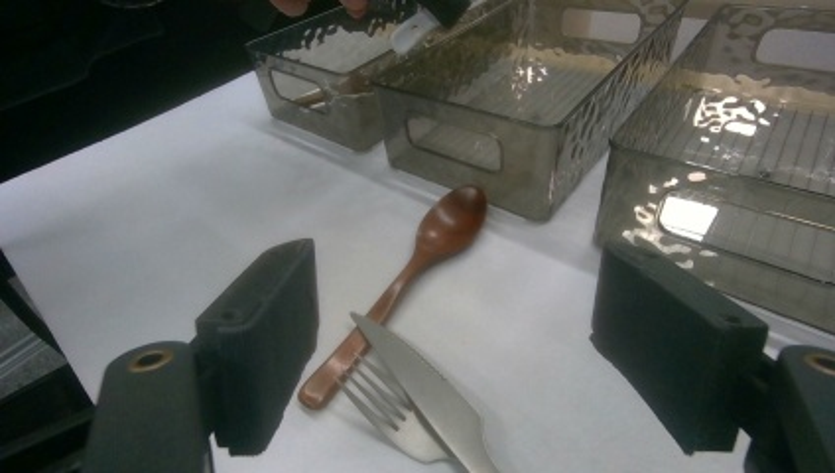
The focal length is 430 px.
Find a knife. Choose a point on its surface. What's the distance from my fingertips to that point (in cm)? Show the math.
Where the fingertips would meet: at (450, 262), depth ≈ 11.2 cm
Knife: at (449, 416), depth ≈ 20.2 cm
Ahead = object depth − fingertip depth = 20.2 − 11.2 = 9.0 cm
Right of the fingertips ≈ 0.7 cm
Down from the fingertips ≈ 7.8 cm
Straight-line distance = √(ahead² + right² + down²) = √(9.0² + 0.7² + 7.8²) = 11.9 cm
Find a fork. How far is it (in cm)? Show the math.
Location: (386, 408)
Edges: (378, 430), (410, 403)
Size in the image = √((410 − 378)² + (430 − 403)²) = 42 px
True size ≈ 2.0 cm
Depth = focal length × true size ÷ size in the image = 430 × 2.0 ÷ 42 = 20.5 cm
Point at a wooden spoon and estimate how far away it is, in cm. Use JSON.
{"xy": [449, 225], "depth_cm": 28.7}
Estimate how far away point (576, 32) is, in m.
0.45
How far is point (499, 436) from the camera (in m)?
0.20
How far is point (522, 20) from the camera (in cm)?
46.1
